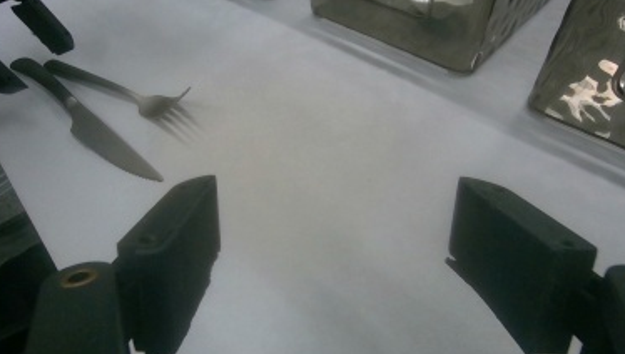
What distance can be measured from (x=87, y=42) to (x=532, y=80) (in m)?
0.375

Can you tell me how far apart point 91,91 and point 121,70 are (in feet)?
0.097

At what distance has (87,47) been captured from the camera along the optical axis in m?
0.331

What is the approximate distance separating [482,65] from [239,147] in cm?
17.4

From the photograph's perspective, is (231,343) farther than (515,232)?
Yes

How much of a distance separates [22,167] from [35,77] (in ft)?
0.357

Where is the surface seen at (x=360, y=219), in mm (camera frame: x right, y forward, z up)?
(25, 192, -22)

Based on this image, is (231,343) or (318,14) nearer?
(231,343)

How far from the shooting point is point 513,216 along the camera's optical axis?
79mm

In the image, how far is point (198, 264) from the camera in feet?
0.269

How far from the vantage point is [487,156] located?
0.206 m

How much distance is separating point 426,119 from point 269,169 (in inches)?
4.02

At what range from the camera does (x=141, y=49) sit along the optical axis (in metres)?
0.317

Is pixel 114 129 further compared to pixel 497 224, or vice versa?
pixel 114 129

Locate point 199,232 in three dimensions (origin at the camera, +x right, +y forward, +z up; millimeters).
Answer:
(-26, 82, -13)

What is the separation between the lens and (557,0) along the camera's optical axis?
284mm

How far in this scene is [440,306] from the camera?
6.38 inches

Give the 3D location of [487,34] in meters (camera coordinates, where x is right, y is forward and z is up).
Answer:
(0.108, 0.225, 0.088)

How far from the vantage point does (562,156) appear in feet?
0.658

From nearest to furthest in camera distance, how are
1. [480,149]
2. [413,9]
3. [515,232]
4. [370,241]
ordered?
[515,232] → [370,241] → [480,149] → [413,9]

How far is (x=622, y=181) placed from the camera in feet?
0.617

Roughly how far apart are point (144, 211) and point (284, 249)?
90 millimetres

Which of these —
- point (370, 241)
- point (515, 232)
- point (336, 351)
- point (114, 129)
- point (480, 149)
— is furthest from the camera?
point (114, 129)
